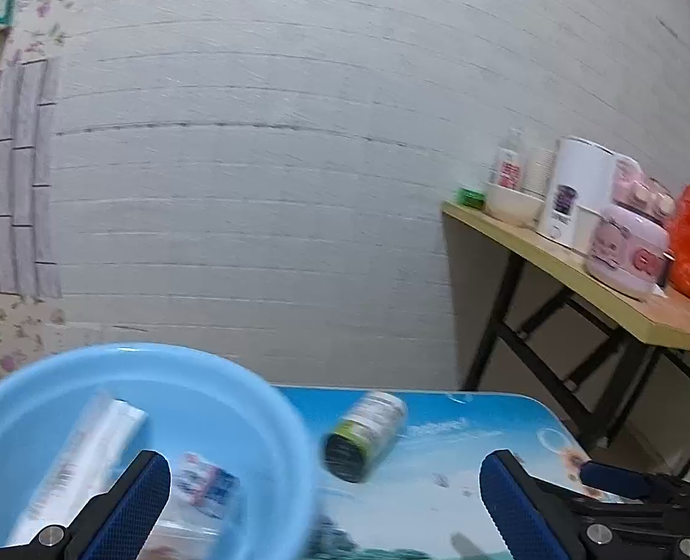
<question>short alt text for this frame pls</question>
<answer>Gripper over a low table by a pale wall</answer>
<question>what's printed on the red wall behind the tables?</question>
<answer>Wall isn't red, it's whitish with a brick pattern</answer>
<question>Range to pixel x=460, y=243? Roughly is fine.</question>
<answer>89cm or so.</answer>
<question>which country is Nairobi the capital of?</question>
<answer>Kenya</answer>
<question>Is pixel x=432, y=468 nearer than 10cm to the camera or not?</question>
<answer>no</answer>
<question>What is the depth value of the small packet at pixel x=206, y=485? Roughly is fine.</question>
<answer>It's about 22cm away.</answer>
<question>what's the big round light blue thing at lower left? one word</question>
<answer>Basin</answer>
